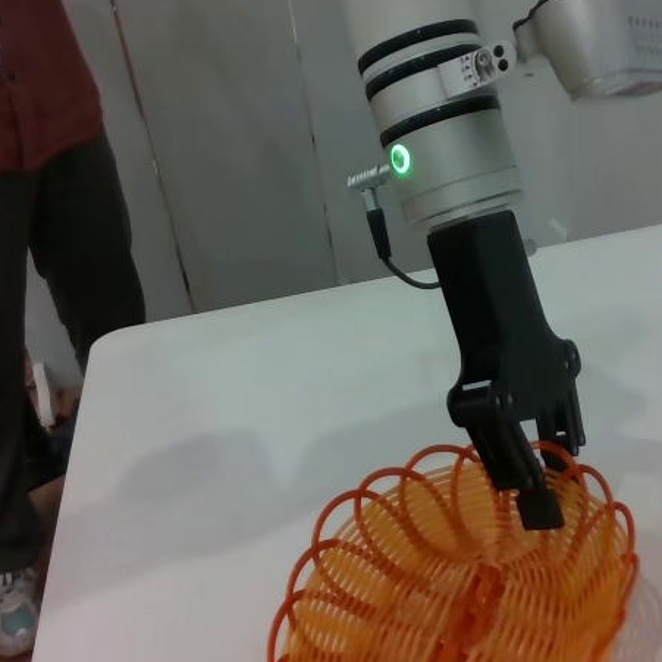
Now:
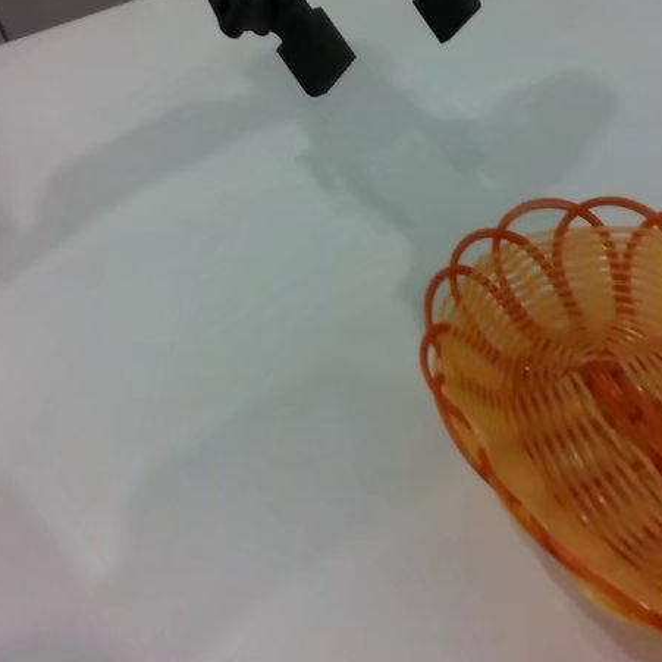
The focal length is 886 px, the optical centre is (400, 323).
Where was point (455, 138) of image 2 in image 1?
[623, 447]
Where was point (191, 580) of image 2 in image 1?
out of view
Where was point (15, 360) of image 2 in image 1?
[199, 597]
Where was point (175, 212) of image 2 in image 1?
[356, 477]
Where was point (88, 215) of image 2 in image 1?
[279, 468]
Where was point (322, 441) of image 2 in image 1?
out of view
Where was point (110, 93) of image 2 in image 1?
[308, 361]
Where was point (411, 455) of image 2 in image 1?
out of view
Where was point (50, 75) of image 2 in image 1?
[258, 339]
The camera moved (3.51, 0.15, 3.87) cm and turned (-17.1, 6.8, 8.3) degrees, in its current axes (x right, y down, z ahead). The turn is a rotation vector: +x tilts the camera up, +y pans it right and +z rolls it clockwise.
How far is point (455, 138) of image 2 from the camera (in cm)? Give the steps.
Match in image 1: (623, 447)
Lens distortion: small
With the camera's turn undone = (623, 447) rotated by (17.1, -6.8, -8.3) degrees = (511, 156)
Shift in x = 511 - 455 = 56 px
Pixels from centre = 511 - 400 = 111 px
Depth = (focal length * move right - pixels from centre * move ahead) / shift = (886 * 3.51 - 111 * 3.87) / 56 = (3109.86 - 429.57) / 56 = 2680.29 / 56 = 47.9 cm
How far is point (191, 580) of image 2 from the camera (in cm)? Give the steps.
Match in image 1: out of view, so can't triangulate
Depth by eye: about 31.4 cm
